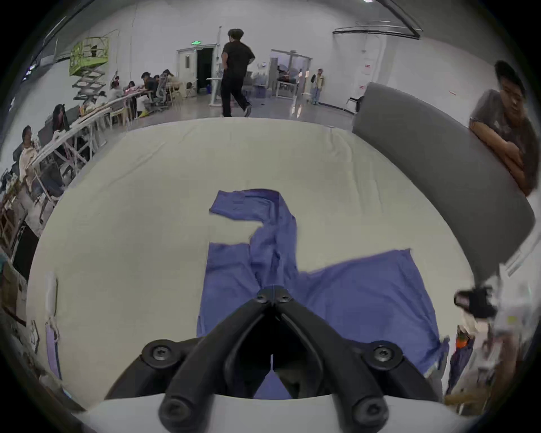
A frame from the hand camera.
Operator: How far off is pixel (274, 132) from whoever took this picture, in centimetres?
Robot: 80.5 cm
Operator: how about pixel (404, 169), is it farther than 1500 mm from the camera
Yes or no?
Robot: no
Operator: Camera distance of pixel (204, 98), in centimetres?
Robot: 411.4 cm
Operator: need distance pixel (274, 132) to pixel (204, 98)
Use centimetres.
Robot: 533.0 cm
